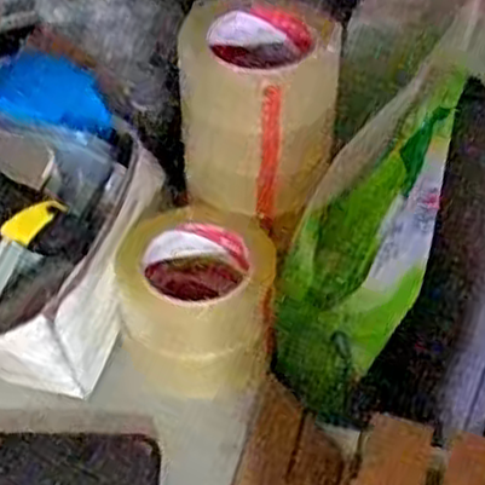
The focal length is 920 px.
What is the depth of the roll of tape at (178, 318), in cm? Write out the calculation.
Opposite edges: (195, 204), (195, 399)
Real size ≈ 14.1 cm
Size in the image = 399 - 204 = 195 px
Distance = focal length * real size / size in the image = 920 * 14.1 / 195 = 66.5 cm
